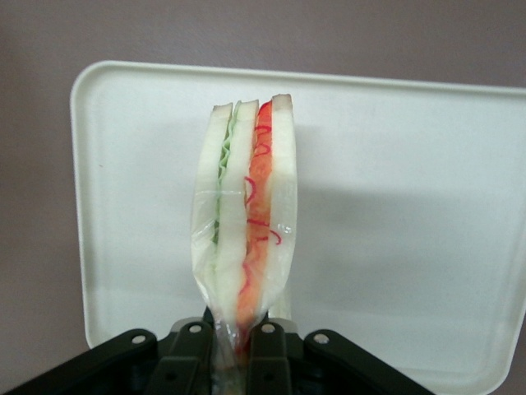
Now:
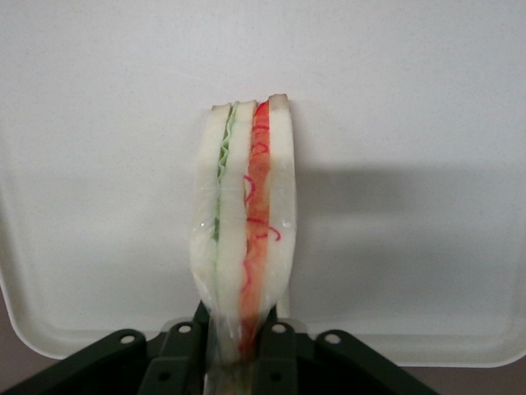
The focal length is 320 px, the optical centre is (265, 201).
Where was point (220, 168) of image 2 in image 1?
moved
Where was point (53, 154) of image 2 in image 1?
[144, 204]
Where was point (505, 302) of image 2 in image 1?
[481, 349]
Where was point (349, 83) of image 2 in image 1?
[381, 178]
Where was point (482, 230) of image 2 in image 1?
[468, 293]
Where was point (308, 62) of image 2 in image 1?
[353, 160]
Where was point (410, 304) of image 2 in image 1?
[409, 344]
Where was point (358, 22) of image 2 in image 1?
[392, 137]
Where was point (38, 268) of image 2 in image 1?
[113, 291]
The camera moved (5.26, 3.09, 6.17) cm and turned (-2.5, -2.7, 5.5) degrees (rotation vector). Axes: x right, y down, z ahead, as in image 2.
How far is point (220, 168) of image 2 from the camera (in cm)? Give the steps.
In image 1: it moved, so can't triangulate
Estimated depth ≈ 15.2 cm
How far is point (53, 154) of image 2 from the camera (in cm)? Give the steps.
In image 1: (144, 204)
Lens distortion: small
With the camera's turn undone = (144, 204) rotated by (2.5, 2.7, -5.5) degrees = (161, 201)
Disparity in x = 161 - 53 = 108 px
Pixels from centre = 161 - 265 = -104 px
Depth = (focal length * move right - pixels from centre * move ahead) / disparity = (320 * 5.26 - (-104) * 6.17) / 108 = (1683.2 - (-641.68)) / 108 = 2324.88 / 108 = 21.5 cm
